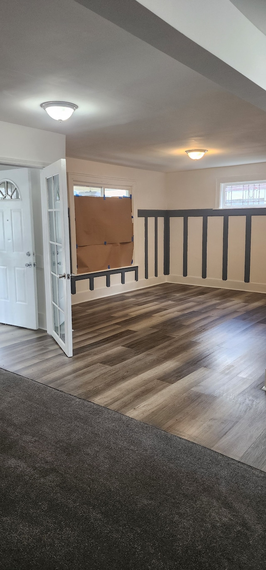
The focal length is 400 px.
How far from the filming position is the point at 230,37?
6.30ft

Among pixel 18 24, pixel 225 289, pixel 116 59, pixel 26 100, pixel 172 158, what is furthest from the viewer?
pixel 225 289

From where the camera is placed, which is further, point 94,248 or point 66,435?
point 94,248

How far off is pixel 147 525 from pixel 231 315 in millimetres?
4400

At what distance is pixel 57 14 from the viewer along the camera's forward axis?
201 cm

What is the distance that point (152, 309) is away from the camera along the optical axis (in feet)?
21.3

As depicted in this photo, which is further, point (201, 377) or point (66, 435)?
point (201, 377)

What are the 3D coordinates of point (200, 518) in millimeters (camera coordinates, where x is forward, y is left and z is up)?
(1954, -332, -1139)

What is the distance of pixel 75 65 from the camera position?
2.65 metres

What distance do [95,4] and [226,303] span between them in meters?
5.96

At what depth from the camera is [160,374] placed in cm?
378

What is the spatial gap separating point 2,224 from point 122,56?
3.31 m

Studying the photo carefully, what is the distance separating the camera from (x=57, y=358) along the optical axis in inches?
165

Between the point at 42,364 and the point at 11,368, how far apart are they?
0.30 m

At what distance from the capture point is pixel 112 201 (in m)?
7.35

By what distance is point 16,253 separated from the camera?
5207mm

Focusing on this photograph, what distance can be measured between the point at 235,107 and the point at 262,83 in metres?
1.42

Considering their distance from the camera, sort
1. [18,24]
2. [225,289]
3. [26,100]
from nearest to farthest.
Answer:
[18,24], [26,100], [225,289]

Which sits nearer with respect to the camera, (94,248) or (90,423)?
(90,423)

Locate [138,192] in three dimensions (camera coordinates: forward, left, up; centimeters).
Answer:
(803, -11, 186)

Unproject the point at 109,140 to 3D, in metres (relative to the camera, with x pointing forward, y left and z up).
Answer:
(5.00, 0.30, 1.81)

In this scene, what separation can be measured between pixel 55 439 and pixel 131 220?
18.6ft

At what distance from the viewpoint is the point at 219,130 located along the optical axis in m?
4.57
